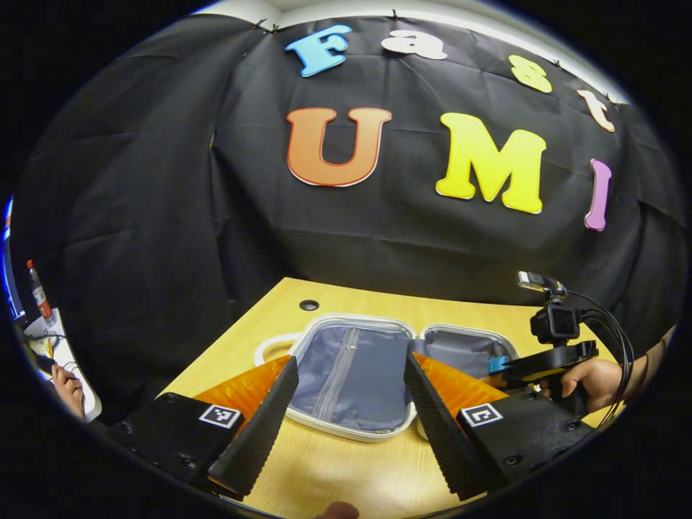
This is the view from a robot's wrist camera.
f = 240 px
Q1. Distance between pixel (373, 372) and pixel (252, 117) please
Use meters.
A1. roughly 0.850 m

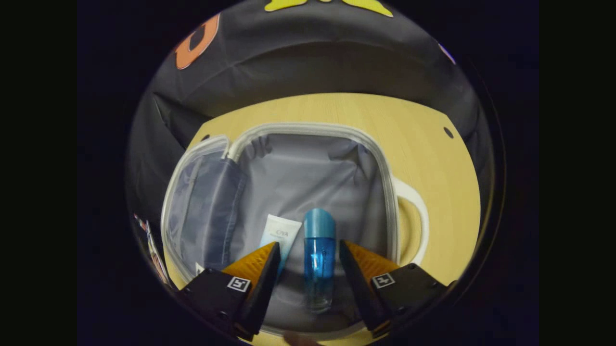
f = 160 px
Q2. Distance between pixel (414, 196) and pixel (280, 129) please
Use meters.
A2. roughly 0.216 m

